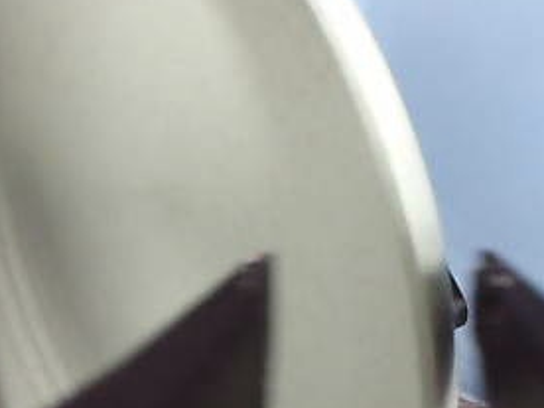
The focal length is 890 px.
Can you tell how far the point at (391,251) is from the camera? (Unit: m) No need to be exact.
0.15

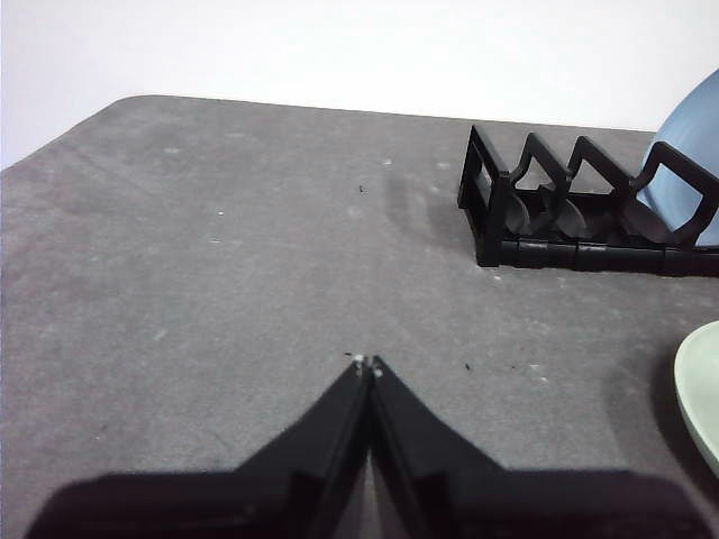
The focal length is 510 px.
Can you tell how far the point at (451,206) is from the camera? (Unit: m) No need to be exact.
0.49

